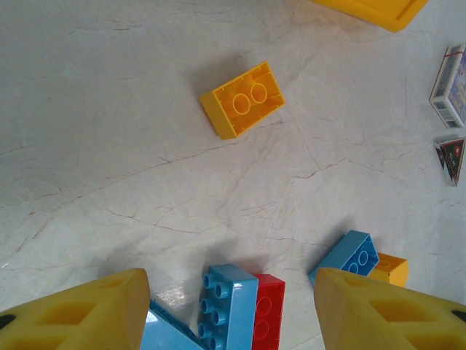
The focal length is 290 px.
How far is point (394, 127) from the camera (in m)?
0.306
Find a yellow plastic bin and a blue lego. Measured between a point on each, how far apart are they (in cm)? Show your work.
Yellow plastic bin: pixel (392, 14), depth ≈ 23.8 cm
Blue lego: pixel (226, 328), depth ≈ 16.9 cm
Difference across the image ≈ 26.5 cm
Depth difference = 23.8 - 16.9 = 6.9 cm
Total distance = sqrt(difference across the image^2 + depth difference^2) = sqrt(26.5^2 + 6.9^2) = 27.4 cm
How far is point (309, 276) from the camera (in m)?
0.240
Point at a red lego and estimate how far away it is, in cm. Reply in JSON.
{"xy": [271, 294], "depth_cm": 19.5}
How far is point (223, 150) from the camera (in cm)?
19.8
